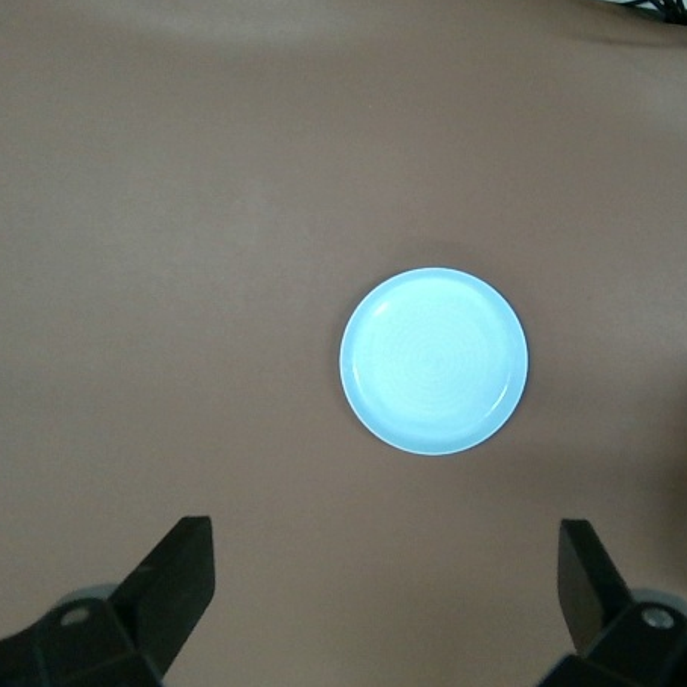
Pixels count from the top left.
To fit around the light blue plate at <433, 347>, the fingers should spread 0.186 meters.
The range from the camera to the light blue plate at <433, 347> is 0.595 meters.
